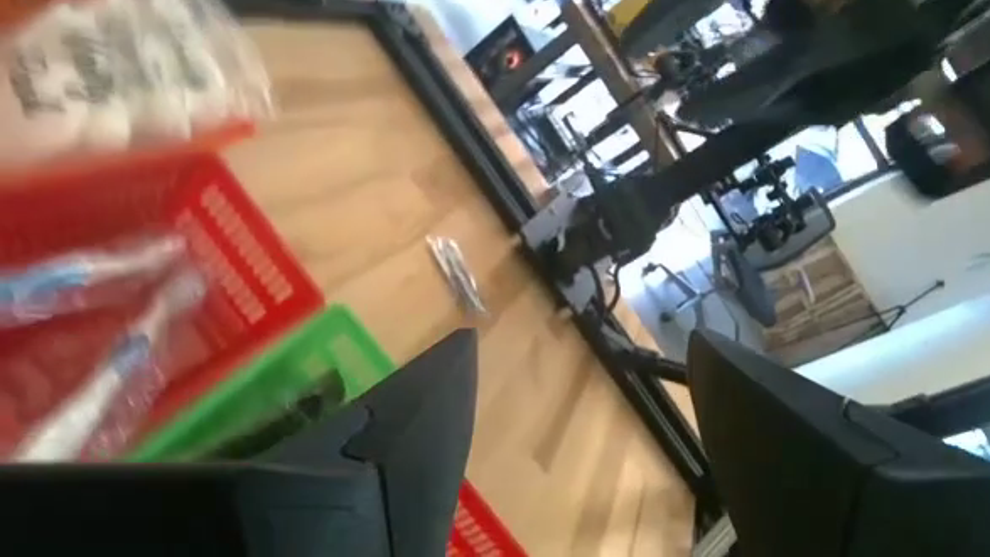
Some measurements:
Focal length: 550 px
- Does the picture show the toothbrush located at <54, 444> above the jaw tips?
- No.
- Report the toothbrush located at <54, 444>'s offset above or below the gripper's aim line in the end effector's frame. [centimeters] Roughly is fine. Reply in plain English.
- The up/down offset of the toothbrush located at <54, 444> from the tool axis, in the tool frame, is 7 cm down.
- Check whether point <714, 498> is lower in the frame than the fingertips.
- Yes.
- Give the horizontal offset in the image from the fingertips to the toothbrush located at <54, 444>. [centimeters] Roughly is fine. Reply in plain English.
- In the left-right direction, the toothbrush located at <54, 444> is displaced from the claw by 18 cm left.
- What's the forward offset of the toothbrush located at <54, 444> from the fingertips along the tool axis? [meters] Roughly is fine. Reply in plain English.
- Measured along the approach axis, the fingertips are short of the toothbrush located at <54, 444> by 0.06 m.
